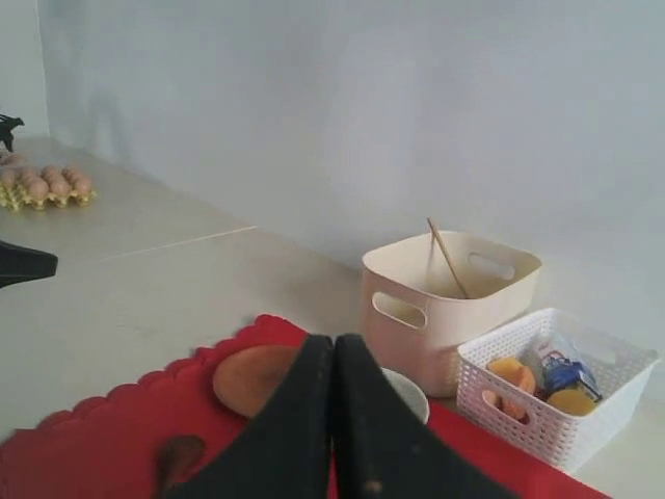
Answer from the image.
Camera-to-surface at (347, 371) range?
97 millimeters.
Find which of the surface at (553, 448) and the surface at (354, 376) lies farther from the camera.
The surface at (553, 448).
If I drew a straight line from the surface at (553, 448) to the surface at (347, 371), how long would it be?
498 millimeters.
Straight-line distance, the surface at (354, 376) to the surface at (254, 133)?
1118 millimeters.
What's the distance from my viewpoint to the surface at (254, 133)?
1171 millimeters.
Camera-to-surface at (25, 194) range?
1267 millimeters.
